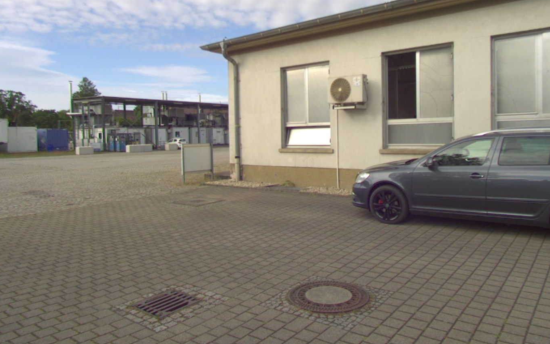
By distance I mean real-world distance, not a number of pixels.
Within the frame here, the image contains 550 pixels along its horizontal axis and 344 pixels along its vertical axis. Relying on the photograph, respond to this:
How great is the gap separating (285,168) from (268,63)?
3.00m

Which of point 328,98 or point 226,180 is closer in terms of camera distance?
point 328,98

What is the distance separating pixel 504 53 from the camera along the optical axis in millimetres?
7904

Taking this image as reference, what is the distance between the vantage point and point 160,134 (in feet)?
197

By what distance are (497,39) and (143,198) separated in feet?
28.3

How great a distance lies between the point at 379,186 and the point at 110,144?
49963mm

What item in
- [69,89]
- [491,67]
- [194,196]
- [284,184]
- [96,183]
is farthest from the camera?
[69,89]

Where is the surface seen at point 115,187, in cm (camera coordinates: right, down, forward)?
(-519, 50, 1324)

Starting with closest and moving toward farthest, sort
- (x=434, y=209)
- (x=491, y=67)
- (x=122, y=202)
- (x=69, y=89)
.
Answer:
(x=434, y=209), (x=491, y=67), (x=122, y=202), (x=69, y=89)

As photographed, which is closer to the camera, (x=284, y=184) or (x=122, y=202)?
(x=122, y=202)

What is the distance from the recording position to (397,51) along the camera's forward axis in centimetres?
919

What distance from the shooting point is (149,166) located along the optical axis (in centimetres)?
2295

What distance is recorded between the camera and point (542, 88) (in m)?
7.60

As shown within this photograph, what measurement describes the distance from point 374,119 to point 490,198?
170 inches

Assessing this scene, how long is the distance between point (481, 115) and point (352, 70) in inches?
123

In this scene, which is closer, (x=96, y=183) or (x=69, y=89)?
(x=96, y=183)

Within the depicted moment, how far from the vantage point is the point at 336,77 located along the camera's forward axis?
9554mm

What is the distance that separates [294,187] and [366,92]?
3367mm

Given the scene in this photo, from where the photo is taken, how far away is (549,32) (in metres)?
7.43

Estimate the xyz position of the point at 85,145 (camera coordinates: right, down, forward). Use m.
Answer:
(-25.45, -3.44, 54.02)

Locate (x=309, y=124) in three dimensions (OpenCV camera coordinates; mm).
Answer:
(944, -1275, 10929)

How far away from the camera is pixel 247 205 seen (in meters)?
8.74

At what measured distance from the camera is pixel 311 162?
35.5 ft
